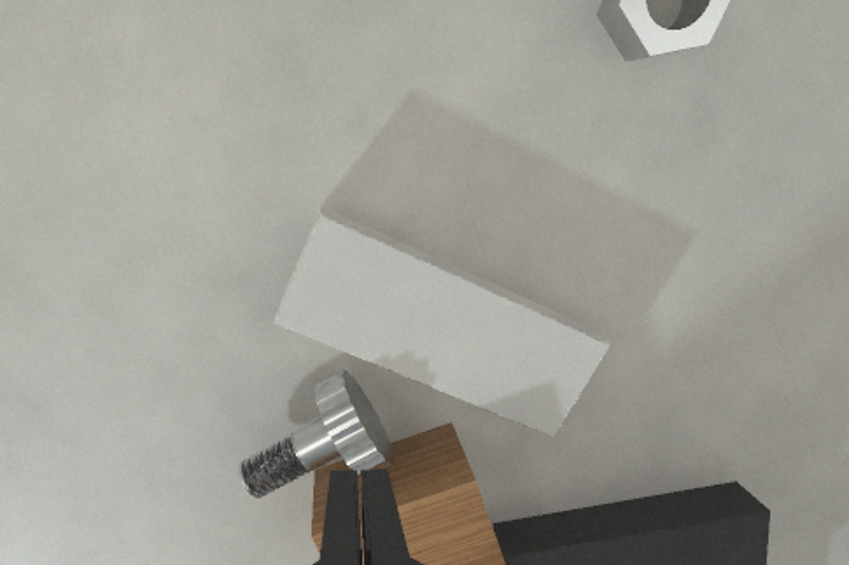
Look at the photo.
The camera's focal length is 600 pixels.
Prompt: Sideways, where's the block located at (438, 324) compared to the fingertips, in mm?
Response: right by 37

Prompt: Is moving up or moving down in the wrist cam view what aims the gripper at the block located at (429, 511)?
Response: down

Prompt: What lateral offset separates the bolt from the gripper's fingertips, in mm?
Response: left by 16

